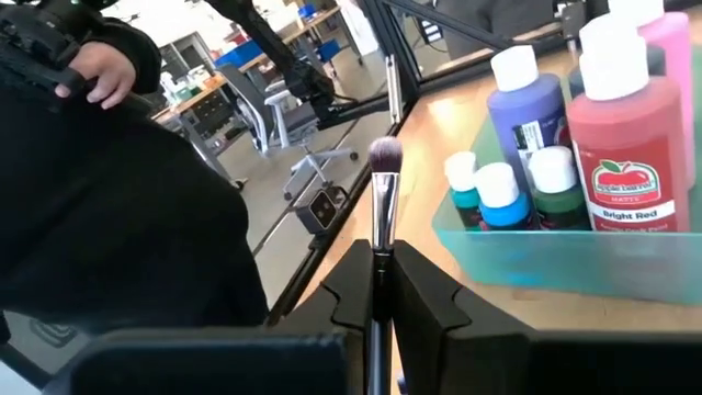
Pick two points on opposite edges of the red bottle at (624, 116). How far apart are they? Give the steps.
Physical size ~ 10.9 cm
Edge pixels: (619, 39), (633, 231)
Size in the image = sqrt((633 - 619)**2 + (231 - 39)**2) = 193 px
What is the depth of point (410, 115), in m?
0.729
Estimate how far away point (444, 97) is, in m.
0.722
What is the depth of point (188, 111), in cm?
351.5
